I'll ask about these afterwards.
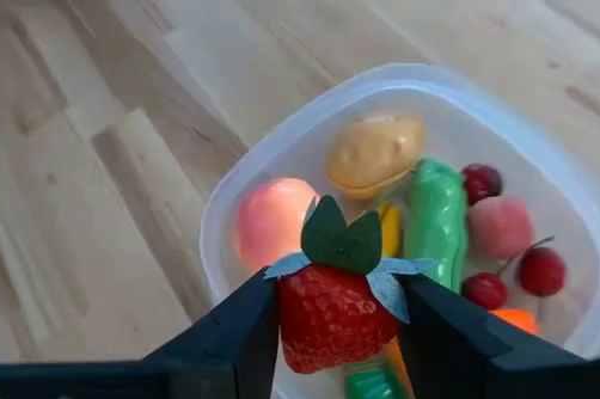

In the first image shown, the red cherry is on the right.
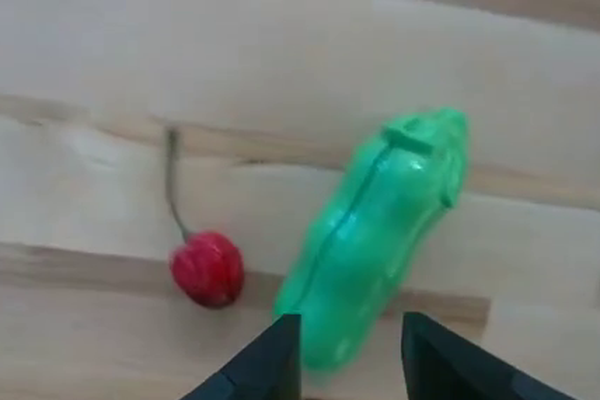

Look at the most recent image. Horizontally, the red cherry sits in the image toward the left.
